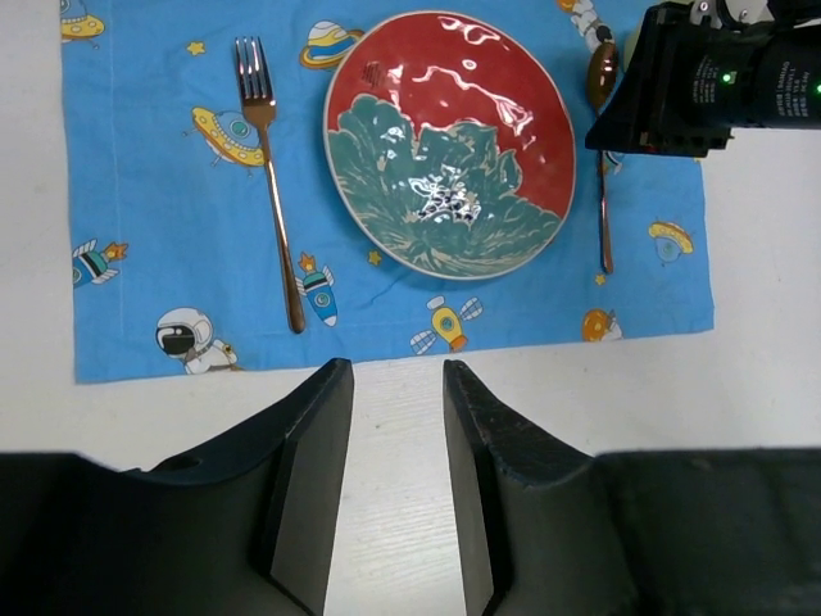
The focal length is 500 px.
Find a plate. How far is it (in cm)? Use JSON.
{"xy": [452, 153], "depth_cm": 40.8}
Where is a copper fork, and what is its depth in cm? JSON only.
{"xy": [252, 67], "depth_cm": 36.1}
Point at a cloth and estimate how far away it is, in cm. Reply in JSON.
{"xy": [175, 259], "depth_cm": 34.4}
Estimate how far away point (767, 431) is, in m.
0.52
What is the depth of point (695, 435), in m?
0.49
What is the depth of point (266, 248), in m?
0.36
